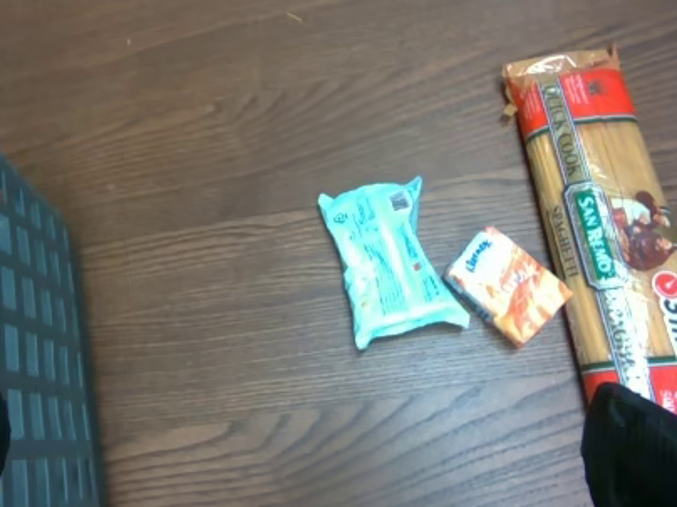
[request] Along the tool's pointing axis, how far past the tip is the teal packet?
a: 13.0 cm
b: 25.5 cm
c: 3.4 cm
d: 6.6 cm
[reply] b
[request] How far does the teal packet sit to either side of the jaws?
a: 8.3 cm to the right
b: 8.3 cm to the left
[reply] a
